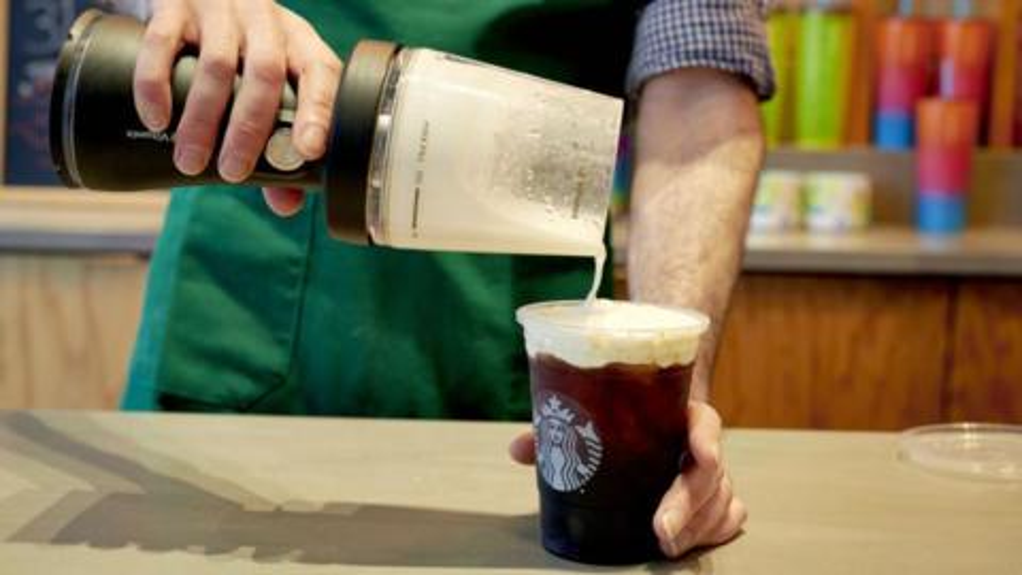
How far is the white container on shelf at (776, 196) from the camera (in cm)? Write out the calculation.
Endpoints: (776, 169), (776, 231)
Actual size ≈ 11.5 cm
Size in the image = 231 - 169 = 62 px
Focal length ≈ 1330 px
Depth = focal length · actual size / size in the image = 1330 · 11.5 / 62 = 246.7 cm
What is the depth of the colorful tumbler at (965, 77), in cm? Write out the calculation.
Endpoints: (988, 21), (980, 127)
Actual size ≈ 20.5 cm
Size in the image = √((988 - 980)² + (127 - 21)²) = 106 px
Depth = focal length · actual size / size in the image = 1330 · 20.5 / 106 = 257.2 cm
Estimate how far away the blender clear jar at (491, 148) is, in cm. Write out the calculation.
Endpoints: (331, 139), (612, 178)
Actual size ≈ 17.7 cm
Size in the image = √((612 - 331)² + (178 - 139)²) = 284 px
Depth = focal length · actual size / size in the image = 1330 · 17.7 / 284 = 82.9 cm
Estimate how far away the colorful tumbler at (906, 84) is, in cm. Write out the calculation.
Endpoints: (907, 1), (897, 150)
Actual size ≈ 29.0 cm
Size in the image = √((907 - 897)² + (150 - 1)²) = 149 px
Depth = focal length · actual size / size in the image = 1330 · 29.0 / 149 = 258.9 cm
